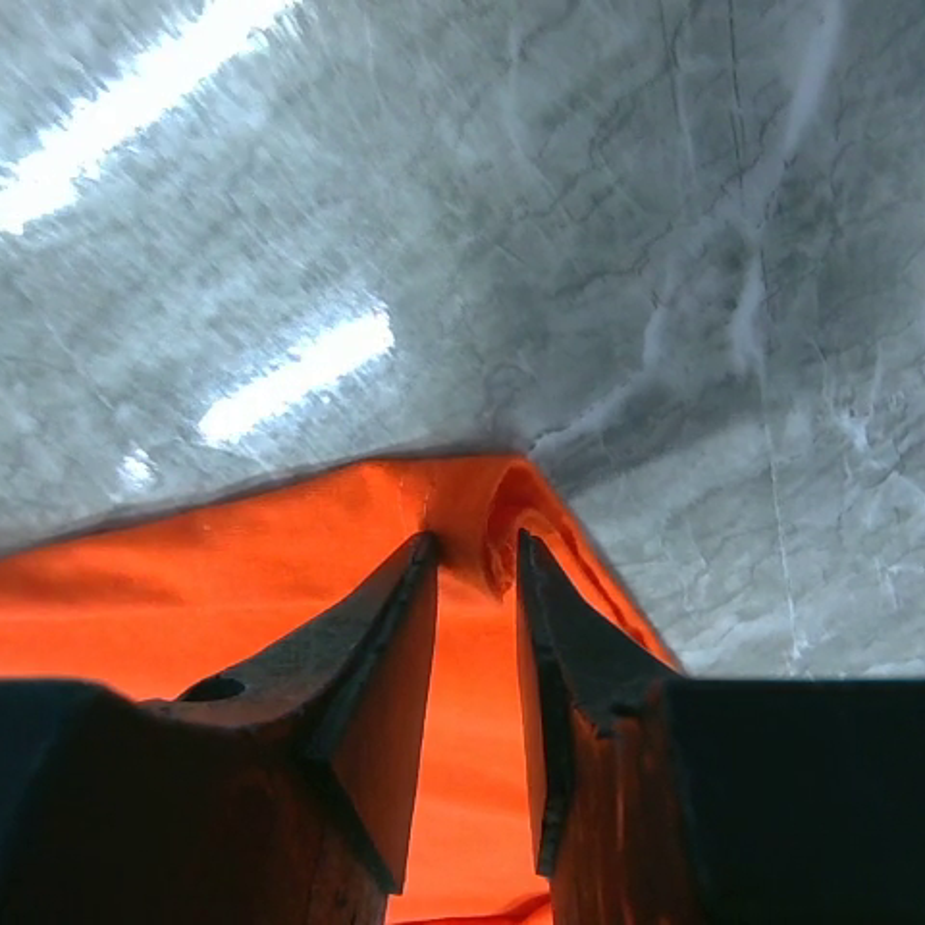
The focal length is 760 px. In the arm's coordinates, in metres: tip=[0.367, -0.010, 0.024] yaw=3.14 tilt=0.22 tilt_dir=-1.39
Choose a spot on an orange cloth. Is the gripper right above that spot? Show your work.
Orange cloth: at (145, 607)
Where the gripper would land: (476, 529)
Error right in the image ~ -0.078 m
Error up in the image ~ -0.027 m
Image right, in the arm's axes = (cos(yaw), sin(yaw)) = (cos(3.14), sin(3.14)) = (-1.000, 0.002)
Image up, in the arm's axes = (-sin(yaw), cos(yaw)) = (-0.002, -1.000)
Move = error right * image right + error up * image up = -0.078 * (-1.000, 0.002) + (-0.027) * (-0.002, -1.000) = (0.078, 0.027) m
Goal = tip + move = (0.367, -0.010) + (0.078, 0.027) = (0.445, 0.017) m
Length of the move = sqrt(0.078**2 + 0.027**2) = 0.083 m
Lined up (within 0.02 m)? 0.083 >= 0.02, so no
